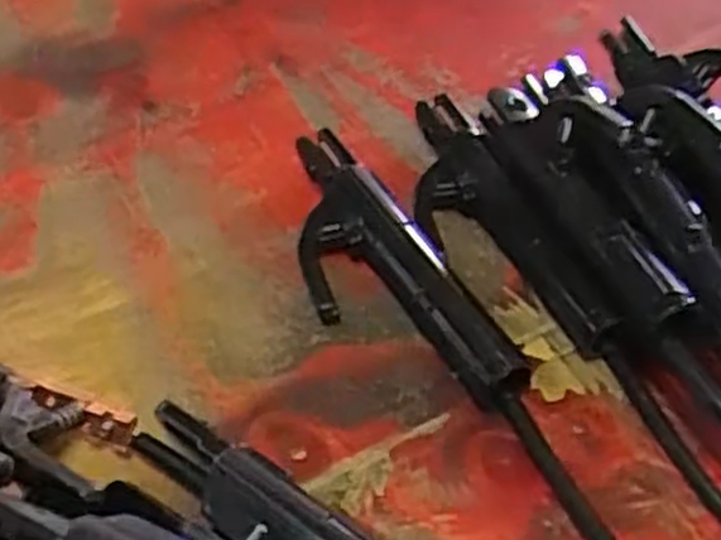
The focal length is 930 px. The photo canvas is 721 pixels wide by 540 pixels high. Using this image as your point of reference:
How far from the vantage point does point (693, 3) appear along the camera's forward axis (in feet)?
2.307

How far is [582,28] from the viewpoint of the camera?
2.279 ft

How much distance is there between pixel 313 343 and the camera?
45.7 cm

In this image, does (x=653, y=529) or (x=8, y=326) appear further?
(x=8, y=326)

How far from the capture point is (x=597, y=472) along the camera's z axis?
414 millimetres

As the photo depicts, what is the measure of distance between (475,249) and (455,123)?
0.082 metres

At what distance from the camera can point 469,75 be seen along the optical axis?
611 mm

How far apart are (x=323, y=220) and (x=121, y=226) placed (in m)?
0.116

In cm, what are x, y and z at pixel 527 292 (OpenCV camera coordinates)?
(8.7, 1.2, 47.9)

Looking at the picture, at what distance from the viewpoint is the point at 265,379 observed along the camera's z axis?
17.43 inches

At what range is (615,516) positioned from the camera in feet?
1.310

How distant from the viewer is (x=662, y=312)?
0.417 m

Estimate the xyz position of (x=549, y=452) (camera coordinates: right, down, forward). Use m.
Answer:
(0.086, 0.082, 0.416)

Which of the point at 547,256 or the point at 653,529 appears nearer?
the point at 653,529

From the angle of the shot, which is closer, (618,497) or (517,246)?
(618,497)

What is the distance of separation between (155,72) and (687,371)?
382mm

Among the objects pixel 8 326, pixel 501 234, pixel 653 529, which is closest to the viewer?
pixel 653 529

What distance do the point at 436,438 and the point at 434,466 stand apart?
1.4 centimetres

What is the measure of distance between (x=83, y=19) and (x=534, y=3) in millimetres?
331

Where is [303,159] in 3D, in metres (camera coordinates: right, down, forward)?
(-0.032, -0.063, 0.530)

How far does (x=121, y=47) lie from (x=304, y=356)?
291 mm

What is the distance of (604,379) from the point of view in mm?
449

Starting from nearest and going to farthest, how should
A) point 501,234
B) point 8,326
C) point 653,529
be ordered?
point 653,529 < point 8,326 < point 501,234
